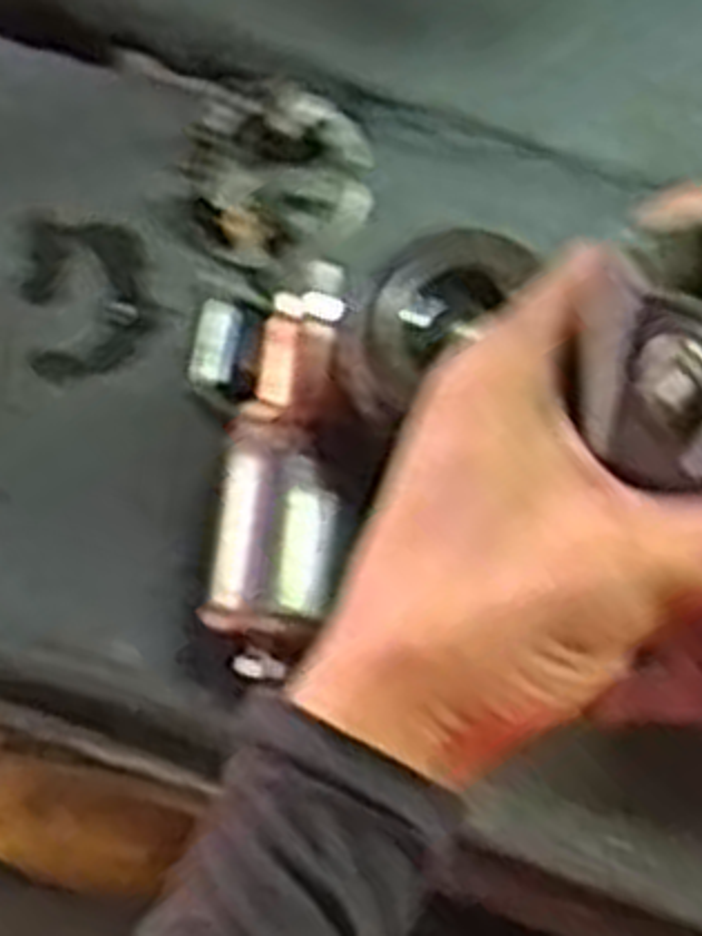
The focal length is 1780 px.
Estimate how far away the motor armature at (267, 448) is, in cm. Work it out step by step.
Endpoints: (272, 295), (286, 671)
Physical size ≈ 14.7 cm
Size in pixels = sqrt((286 - 272)^2 + (671 - 295)^2) = 376 px
Distance from the camera = focal length * physical size / size in pixels = 1780 * 14.7 / 376 = 69.6 cm
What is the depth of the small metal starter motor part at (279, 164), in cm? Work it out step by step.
Endpoints: (183, 167), (373, 167)
Physical size ≈ 7.9 cm
Size in pixels = 373 - 183 = 190 px
Distance from the camera = focal length * physical size / size in pixels = 1780 * 7.9 / 190 = 74.0 cm
